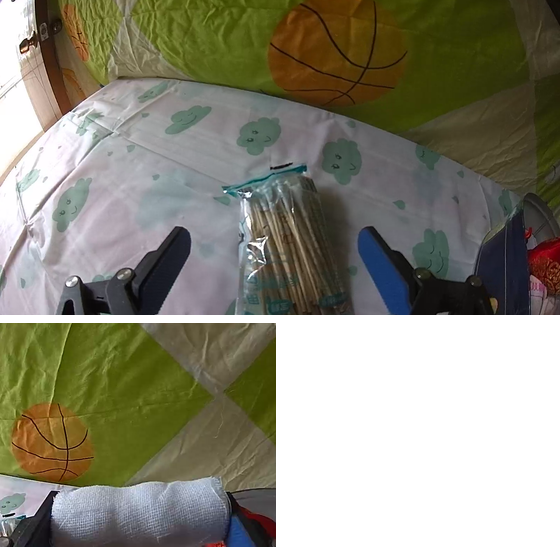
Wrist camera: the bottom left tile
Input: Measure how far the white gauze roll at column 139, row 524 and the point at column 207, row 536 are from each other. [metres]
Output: About 0.030 metres.
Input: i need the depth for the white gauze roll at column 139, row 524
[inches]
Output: About 3.6 inches.
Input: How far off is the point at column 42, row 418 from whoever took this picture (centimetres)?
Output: About 34.3 centimetres.
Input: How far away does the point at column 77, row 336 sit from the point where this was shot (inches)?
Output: About 11.8 inches.
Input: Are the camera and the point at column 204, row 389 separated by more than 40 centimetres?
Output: No.
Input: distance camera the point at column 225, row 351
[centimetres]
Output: About 28.8 centimetres.
